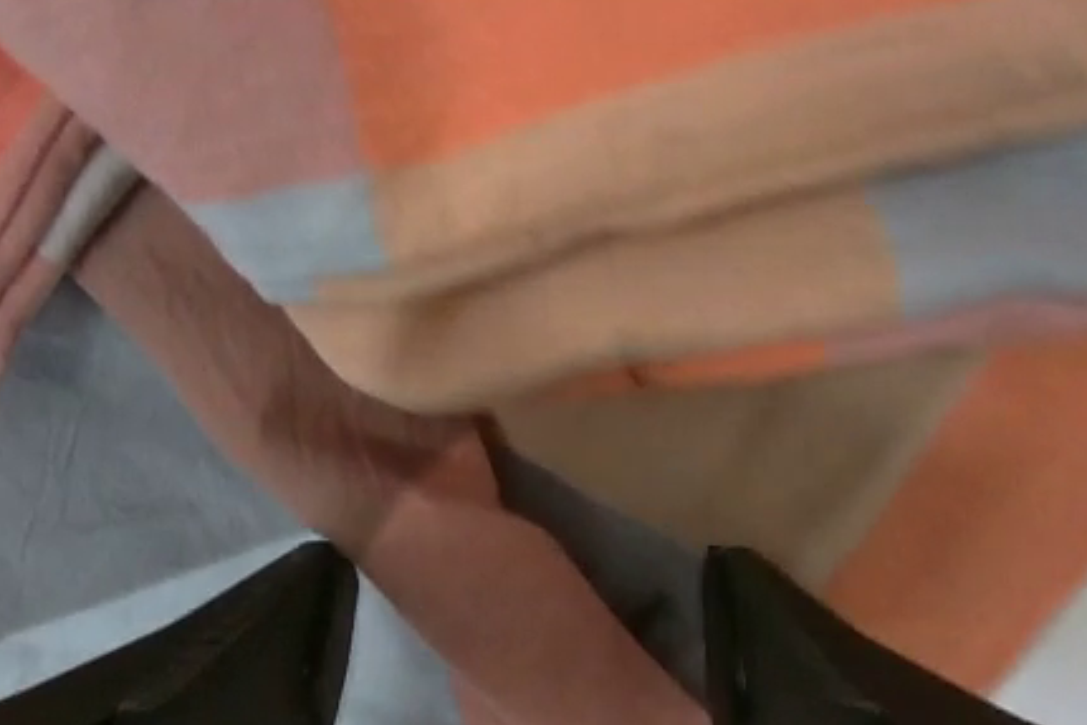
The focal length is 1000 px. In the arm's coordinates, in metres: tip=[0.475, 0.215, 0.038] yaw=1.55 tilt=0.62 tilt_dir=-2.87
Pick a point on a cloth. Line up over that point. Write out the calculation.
Cloth: pixel (567, 675)
Where the gripper would land: (524, 567)
Offset right in the picture: about 0.008 m
Offset up in the picture: about -0.014 m
Picture right, in the arm's axes = (cos(yaw), sin(yaw)) = (cos(1.55), sin(1.55)) = (0.021, 1.000)
Picture up, in the arm's axes = (-sin(yaw), cos(yaw)) = (-1.000, 0.021)
Move = offset right * picture right + offset up * picture up = 0.008 * (0.021, 1.000) + (-0.014) * (-1.000, 0.021) = (0.014, 0.008) m
New position = tip + move = (0.475, 0.215) + (0.014, 0.008) = (0.489, 0.223) m
Distance to move = sqrt(0.014^2 + 0.008^2) = 0.016 m
Lined up before the move (within 0.02 m)? 0.016 < 0.02, so yes
